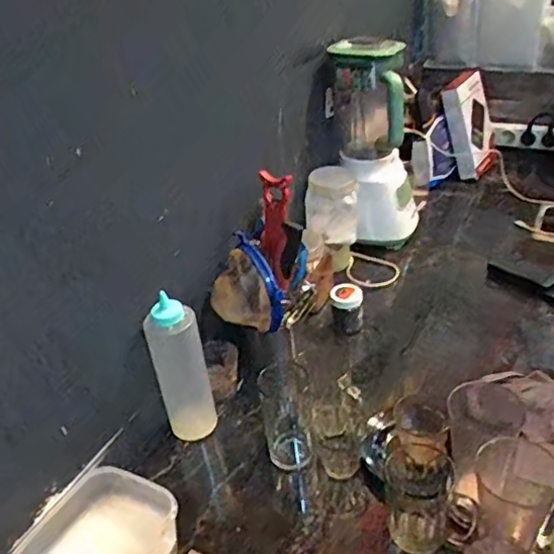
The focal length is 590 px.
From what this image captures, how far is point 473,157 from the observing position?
143.4 cm

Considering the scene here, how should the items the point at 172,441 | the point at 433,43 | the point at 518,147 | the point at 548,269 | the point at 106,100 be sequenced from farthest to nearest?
1. the point at 433,43
2. the point at 518,147
3. the point at 548,269
4. the point at 172,441
5. the point at 106,100

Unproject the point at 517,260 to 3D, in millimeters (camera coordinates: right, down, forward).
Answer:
(483, -34, 1178)

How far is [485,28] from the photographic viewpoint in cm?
151.0

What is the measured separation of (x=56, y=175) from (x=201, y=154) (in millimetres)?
200

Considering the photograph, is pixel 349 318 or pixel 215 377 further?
pixel 349 318

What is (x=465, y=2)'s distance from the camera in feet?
4.791

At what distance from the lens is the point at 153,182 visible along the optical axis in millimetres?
799

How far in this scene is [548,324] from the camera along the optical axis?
1021 mm

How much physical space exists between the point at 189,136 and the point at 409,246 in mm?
624

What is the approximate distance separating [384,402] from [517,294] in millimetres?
340

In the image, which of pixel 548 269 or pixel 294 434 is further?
pixel 548 269

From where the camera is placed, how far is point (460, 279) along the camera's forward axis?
1.156 meters

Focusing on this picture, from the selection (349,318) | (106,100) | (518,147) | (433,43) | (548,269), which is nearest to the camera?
(106,100)

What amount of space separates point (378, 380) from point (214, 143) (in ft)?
1.513

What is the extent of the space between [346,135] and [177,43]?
48.2 cm

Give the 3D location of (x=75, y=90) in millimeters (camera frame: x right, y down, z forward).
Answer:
(-251, -232, 729)

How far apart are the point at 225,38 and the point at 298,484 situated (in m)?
0.632

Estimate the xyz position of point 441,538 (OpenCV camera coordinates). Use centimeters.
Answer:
(18.9, 30.1, 67.4)

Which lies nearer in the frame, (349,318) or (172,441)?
(172,441)

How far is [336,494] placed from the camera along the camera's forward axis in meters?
0.796

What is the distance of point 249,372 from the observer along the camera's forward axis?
38.99 inches

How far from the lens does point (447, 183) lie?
4.726ft
